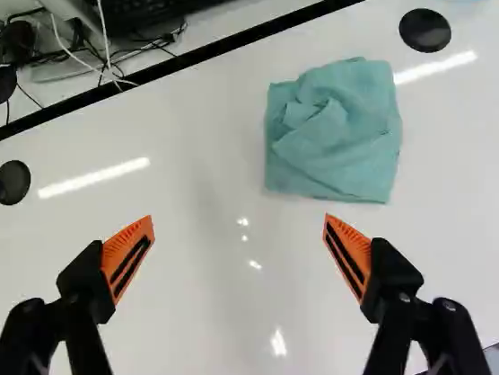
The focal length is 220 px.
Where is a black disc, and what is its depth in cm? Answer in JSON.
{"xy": [424, 30], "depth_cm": 37.1}
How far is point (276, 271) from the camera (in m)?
0.340
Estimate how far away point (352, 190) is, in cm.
33.0
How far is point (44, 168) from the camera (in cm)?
41.3
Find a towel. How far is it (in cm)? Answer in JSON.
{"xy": [333, 132], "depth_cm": 32.3}
